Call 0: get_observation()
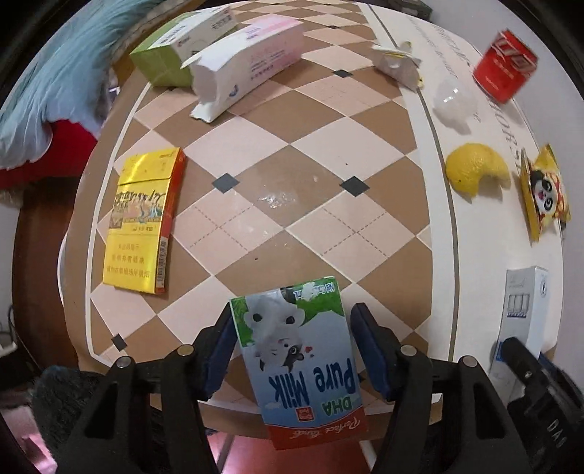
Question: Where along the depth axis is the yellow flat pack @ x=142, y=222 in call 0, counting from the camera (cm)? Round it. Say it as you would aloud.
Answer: twelve centimetres

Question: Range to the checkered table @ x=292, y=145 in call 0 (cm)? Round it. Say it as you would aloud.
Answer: thirteen centimetres

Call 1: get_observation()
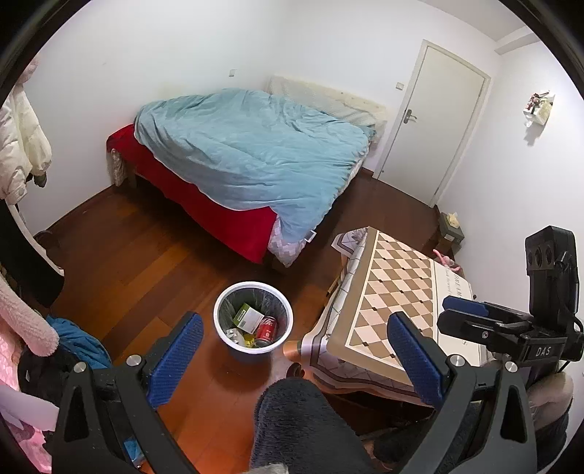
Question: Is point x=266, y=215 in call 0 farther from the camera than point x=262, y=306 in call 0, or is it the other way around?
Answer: point x=266, y=215 in call 0

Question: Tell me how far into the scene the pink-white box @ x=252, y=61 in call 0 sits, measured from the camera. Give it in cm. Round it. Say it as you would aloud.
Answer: twelve centimetres

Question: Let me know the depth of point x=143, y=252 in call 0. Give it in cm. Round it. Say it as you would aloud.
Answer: twelve centimetres

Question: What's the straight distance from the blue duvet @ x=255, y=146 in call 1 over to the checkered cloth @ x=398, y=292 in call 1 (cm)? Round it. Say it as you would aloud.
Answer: eighty-four centimetres

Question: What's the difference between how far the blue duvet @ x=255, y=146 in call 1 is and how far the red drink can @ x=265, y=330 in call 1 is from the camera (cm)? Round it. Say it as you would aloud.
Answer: twenty-two centimetres

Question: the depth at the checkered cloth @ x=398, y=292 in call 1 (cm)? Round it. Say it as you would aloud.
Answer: sixty-five centimetres

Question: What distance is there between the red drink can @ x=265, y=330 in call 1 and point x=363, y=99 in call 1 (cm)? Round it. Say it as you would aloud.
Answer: two hundred sixty-one centimetres

